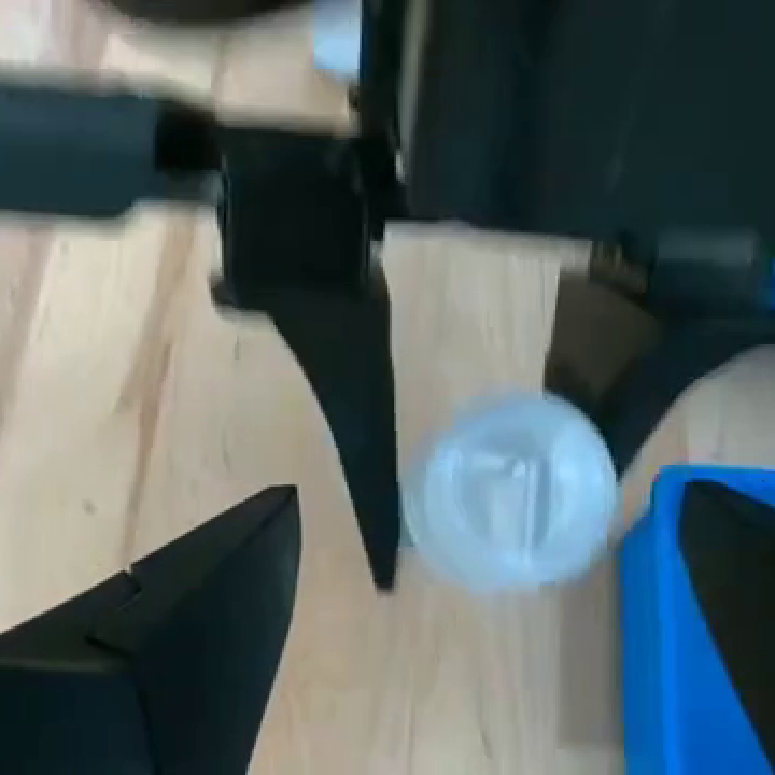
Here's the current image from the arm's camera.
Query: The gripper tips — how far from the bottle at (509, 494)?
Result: 0.4 cm.
